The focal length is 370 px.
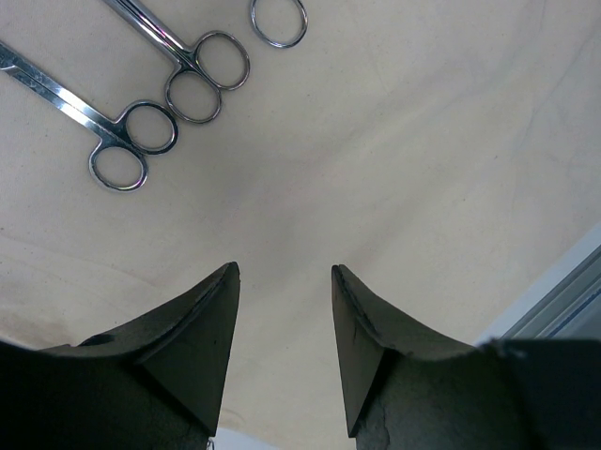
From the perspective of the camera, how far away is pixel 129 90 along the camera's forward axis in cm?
17.9

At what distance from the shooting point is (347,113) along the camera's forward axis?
21.8cm

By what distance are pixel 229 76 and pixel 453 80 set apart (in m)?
0.14

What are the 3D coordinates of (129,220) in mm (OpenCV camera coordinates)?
(-94, -5, 203)

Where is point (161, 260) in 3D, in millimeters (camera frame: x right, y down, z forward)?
(-81, 18, 218)

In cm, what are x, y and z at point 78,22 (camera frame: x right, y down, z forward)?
(-9.8, -9.2, 16.2)

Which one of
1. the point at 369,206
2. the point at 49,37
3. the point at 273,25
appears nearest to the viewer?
the point at 49,37

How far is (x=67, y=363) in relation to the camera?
0.138ft

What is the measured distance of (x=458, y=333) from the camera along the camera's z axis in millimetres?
334

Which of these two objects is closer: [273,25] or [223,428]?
[273,25]

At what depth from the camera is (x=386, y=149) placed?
235 millimetres

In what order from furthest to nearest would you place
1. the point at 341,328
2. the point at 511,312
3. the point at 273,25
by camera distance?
1. the point at 511,312
2. the point at 273,25
3. the point at 341,328

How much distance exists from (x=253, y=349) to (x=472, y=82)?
0.23 m

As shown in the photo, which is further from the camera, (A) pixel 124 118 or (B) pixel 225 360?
(A) pixel 124 118

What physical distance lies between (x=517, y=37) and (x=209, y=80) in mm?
195

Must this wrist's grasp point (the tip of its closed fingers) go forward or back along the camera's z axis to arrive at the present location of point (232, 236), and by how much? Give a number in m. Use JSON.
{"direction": "forward", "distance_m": 0.077}

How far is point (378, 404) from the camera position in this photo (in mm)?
66

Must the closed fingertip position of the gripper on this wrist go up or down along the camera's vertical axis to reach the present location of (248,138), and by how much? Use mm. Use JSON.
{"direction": "up", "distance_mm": 68}

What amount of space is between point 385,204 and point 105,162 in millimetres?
171

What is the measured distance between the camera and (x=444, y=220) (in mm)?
274

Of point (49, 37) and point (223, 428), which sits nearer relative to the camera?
point (49, 37)

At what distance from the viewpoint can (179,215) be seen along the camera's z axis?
0.693ft

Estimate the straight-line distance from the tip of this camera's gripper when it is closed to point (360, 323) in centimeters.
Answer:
6.7

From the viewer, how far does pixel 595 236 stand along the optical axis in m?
0.34

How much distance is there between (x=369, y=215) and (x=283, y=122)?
0.287 ft

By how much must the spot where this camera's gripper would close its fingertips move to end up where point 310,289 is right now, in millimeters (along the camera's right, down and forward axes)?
(13, 25, 111)

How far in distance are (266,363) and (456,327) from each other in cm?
17.6
